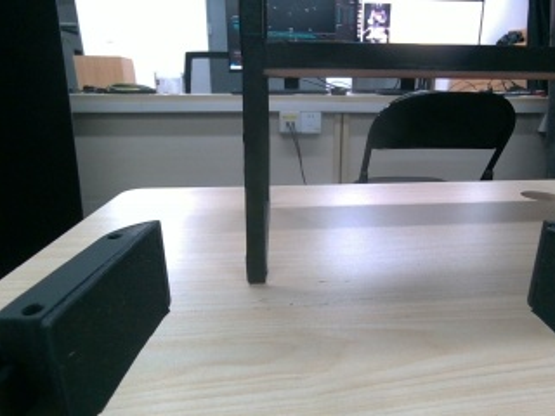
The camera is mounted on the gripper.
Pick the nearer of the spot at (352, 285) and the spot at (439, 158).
the spot at (352, 285)

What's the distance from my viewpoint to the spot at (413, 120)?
about 39.9 inches

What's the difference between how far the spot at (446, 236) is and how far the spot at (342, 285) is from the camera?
about 3.1 inches

